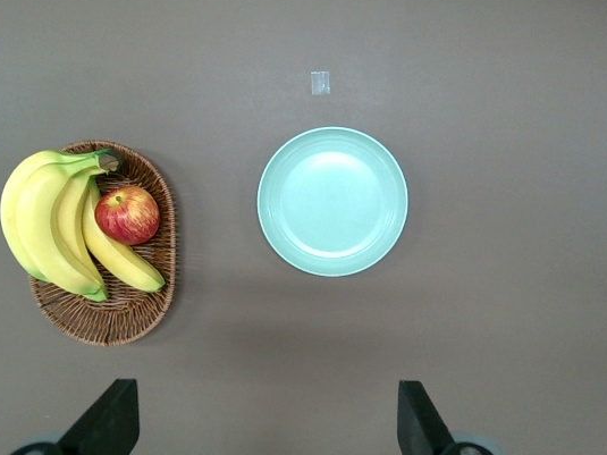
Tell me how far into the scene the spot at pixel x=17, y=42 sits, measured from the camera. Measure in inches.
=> Approximately 23.3 inches.
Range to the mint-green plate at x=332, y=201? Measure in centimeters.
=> The camera is 59.9 centimeters from the mint-green plate at x=332, y=201.
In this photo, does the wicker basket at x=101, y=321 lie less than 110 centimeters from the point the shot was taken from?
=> Yes
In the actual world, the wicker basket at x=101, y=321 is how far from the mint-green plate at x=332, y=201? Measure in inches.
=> 14.6 inches or so.
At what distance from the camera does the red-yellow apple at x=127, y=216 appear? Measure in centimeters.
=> I'd say 54.6 centimeters.
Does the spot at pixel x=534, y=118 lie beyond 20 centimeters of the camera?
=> Yes
